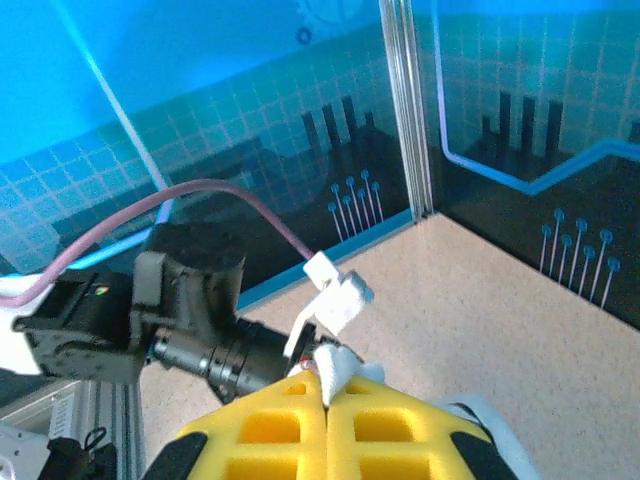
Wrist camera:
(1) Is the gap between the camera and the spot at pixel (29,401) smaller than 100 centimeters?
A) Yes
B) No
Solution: A) Yes
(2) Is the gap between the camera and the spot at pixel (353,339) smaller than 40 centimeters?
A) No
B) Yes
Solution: A) No
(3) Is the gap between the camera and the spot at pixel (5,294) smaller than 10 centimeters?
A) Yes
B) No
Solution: B) No
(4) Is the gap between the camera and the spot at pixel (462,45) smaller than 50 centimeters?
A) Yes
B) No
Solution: B) No
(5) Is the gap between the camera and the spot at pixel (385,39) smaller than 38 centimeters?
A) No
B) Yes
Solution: A) No
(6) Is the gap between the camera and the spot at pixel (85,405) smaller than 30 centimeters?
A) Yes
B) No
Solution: B) No
